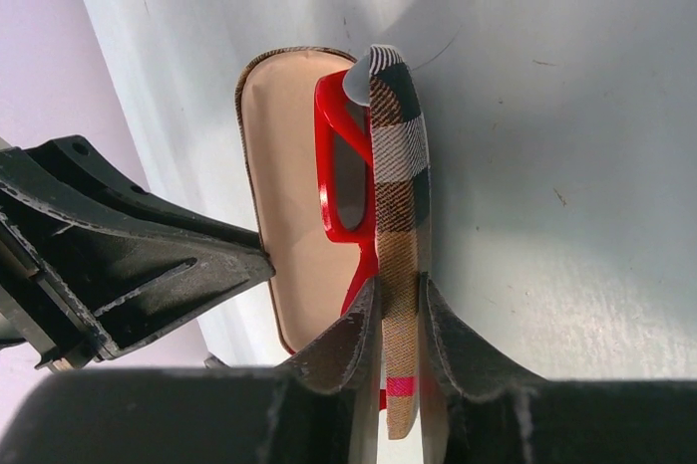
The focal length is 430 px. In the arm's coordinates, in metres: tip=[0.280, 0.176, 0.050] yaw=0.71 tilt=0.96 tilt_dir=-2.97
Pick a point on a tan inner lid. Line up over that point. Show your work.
Tan inner lid: at (315, 263)
Going straight down, the gripper lands at: (479, 251)
Gap right in the image ≈ -0.068 m
Gap up in the image ≈ -0.021 m
Image right, in the arm's axes = (cos(yaw), sin(yaw)) = (cos(0.71), sin(0.71)) = (0.758, 0.652)
Image up, in the arm's axes = (-sin(yaw), cos(yaw)) = (-0.652, 0.758)
Move = gap right * image right + gap up * image up = -0.068 * (0.758, 0.652) + (-0.021) * (-0.652, 0.758) = (-0.038, -0.060) m
Goal = tip + move = (0.280, 0.176) + (-0.038, -0.060) = (0.242, 0.116) m
Length of the move = sqrt((-0.038)^2 + (-0.060)^2) = 0.071 m
Lined up before the move (within 0.02 m)? 0.071 >= 0.02, so no
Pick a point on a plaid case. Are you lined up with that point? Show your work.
Plaid case: at (397, 123)
Going straight down, the gripper lands at: (479, 251)
Gap right in the image ≈ 0.001 m
Gap up in the image ≈ 0.056 m
Image right, in the arm's axes = (cos(yaw), sin(yaw)) = (cos(0.71), sin(0.71)) = (0.758, 0.652)
Image up, in the arm's axes = (-sin(yaw), cos(yaw)) = (-0.652, 0.758)
Move = gap right * image right + gap up * image up = 0.001 * (0.758, 0.652) + 0.056 * (-0.652, 0.758) = (-0.036, 0.043) m
Goal = tip + move = (0.280, 0.176) + (-0.036, 0.043) = (0.244, 0.219) m
Length of the move = sqrt((-0.036)^2 + 0.043^2) = 0.056 m
Lined up (within 0.02 m)? 0.056 >= 0.02, so no
